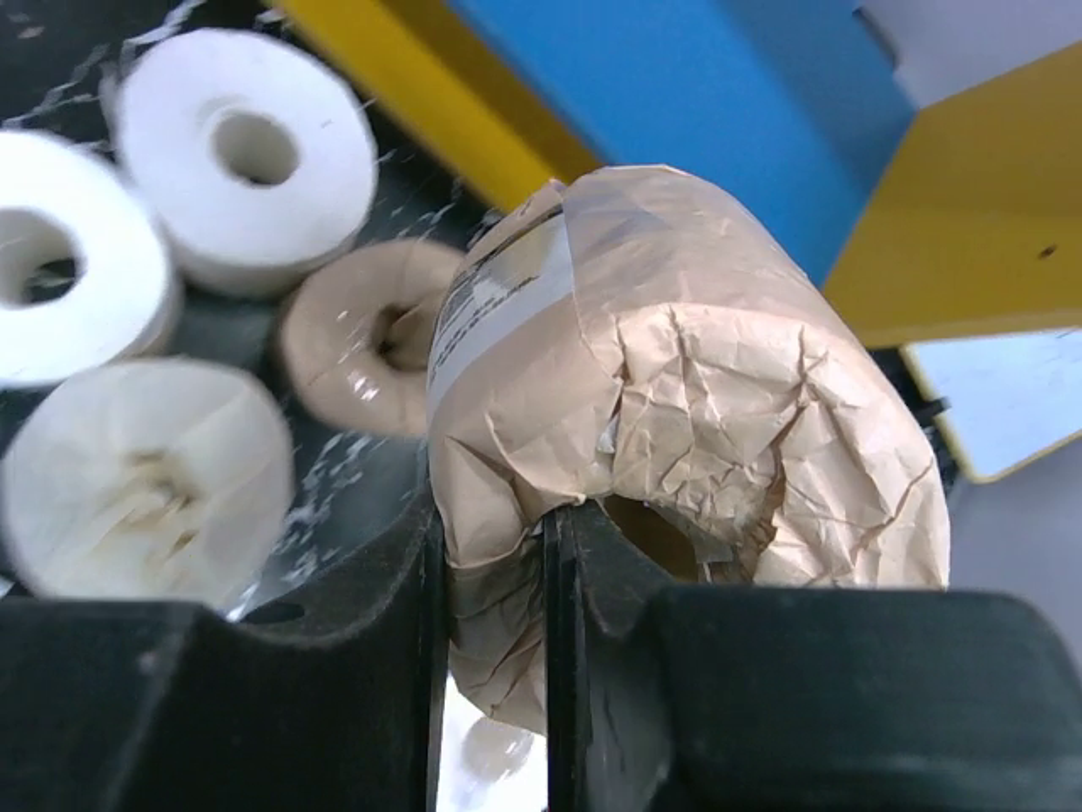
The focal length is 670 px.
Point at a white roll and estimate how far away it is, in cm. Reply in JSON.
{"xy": [245, 142], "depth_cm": 31.4}
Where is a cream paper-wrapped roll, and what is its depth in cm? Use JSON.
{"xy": [633, 347], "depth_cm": 10.4}
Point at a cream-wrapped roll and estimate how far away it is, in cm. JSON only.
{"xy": [359, 322], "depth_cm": 31.5}
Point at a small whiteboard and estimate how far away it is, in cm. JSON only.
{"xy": [1011, 388], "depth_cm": 62.5}
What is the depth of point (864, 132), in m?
0.41
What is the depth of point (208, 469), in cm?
27.6
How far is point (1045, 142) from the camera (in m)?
0.33
